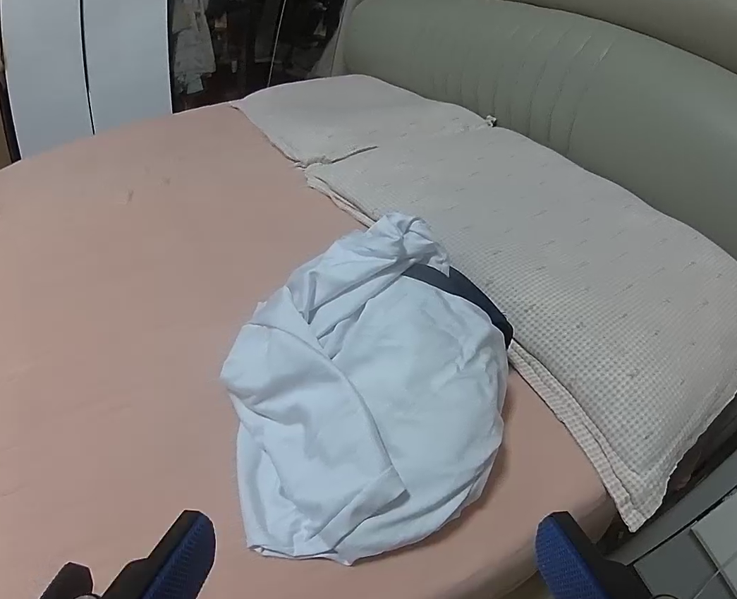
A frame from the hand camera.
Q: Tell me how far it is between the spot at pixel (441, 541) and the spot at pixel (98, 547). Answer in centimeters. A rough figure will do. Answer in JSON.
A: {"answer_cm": 26}
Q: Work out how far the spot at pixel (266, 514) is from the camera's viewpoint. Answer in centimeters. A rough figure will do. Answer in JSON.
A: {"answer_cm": 27}
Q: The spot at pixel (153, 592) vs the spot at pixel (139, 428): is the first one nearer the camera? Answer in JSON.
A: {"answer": true}
